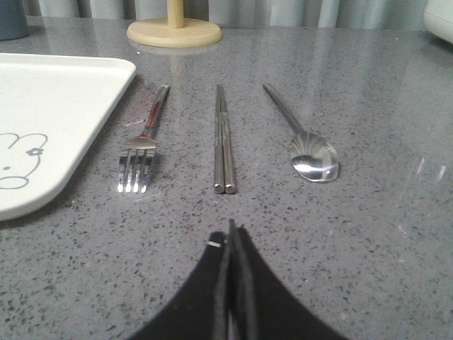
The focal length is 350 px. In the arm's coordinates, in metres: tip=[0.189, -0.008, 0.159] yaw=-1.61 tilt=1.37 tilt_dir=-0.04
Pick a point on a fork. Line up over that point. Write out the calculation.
Fork: at (143, 145)
Spot straight below the gripper: below the picture
Error right in the picture ≈ -0.061 m
Error up in the picture ≈ 0.136 m
Picture right, in the arm's axes = (cos(yaw), sin(yaw)) = (cos(-1.61), sin(-1.61)) = (-0.039, -0.999)
Picture up, in the arm's axes = (-sin(yaw), cos(yaw)) = (0.999, -0.039)
Move = error right · picture right + error up · picture up = -0.061 · (-0.039, -0.999) + 0.136 · (0.999, -0.039) = (0.138, 0.056) m
New position = tip + move = (0.189, -0.008) + (0.138, 0.056) = (0.327, 0.048) m
Distance to move = √(0.138² + 0.056²) = 0.149 m
Lined up before moving (within 0.02 m)? 0.149 ≥ 0.02, so no
